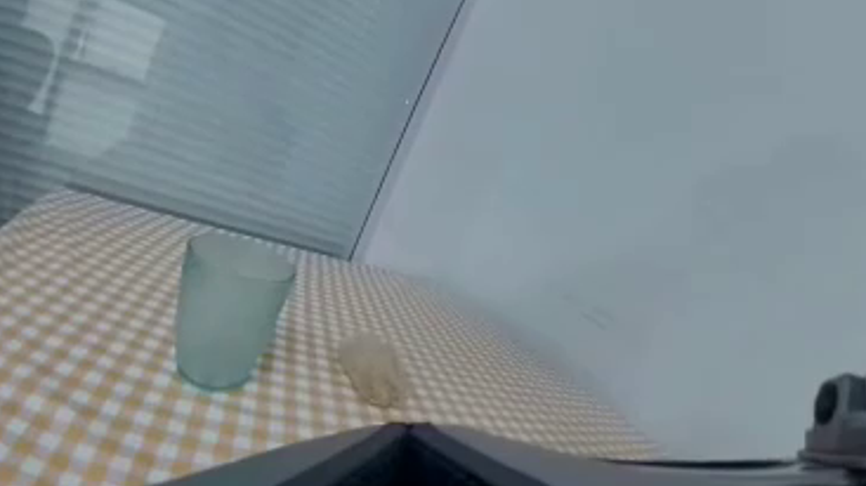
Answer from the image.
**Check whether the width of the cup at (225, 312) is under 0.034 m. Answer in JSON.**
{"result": false}

